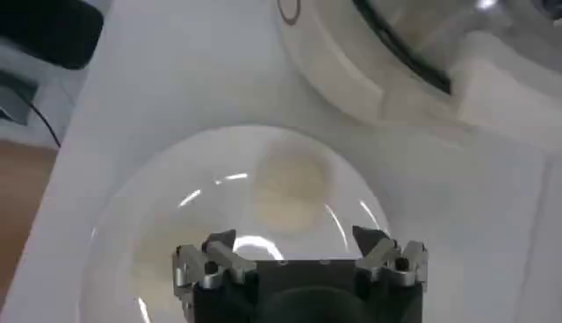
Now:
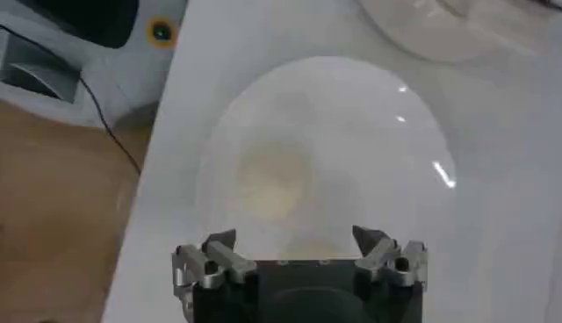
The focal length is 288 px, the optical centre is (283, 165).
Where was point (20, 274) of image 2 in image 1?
out of view
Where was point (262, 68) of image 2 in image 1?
[173, 134]
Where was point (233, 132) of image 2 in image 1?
[128, 211]
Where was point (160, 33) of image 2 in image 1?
hidden
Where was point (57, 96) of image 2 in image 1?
[10, 119]
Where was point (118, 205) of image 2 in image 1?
hidden
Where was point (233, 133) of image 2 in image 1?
[128, 212]
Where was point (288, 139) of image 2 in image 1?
[199, 214]
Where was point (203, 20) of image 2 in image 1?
[106, 79]
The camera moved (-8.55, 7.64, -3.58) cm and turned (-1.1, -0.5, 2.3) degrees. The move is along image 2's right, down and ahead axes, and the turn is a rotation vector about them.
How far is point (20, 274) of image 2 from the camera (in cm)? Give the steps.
Match in image 1: out of view, so can't triangulate
Estimated depth ≈ 91.8 cm
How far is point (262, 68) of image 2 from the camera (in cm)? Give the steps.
Match in image 1: (173, 134)
Lens distortion: small
Without the rotation = (173, 134) rotated by (1.1, 0.5, -2.3) degrees = (174, 133)
Parallax in x = 174 - 262 = -88 px
Pixels from centre = 174 - 283 = -109 px
Depth = (focal length · move right - pixels from centre · move ahead) / parallax = (288 · (-8.55) - (-109) · (-3.58)) / (-88) = (-2462.4 - 390.22) / (-88) = -2852.62 / (-88) = 32.4 cm
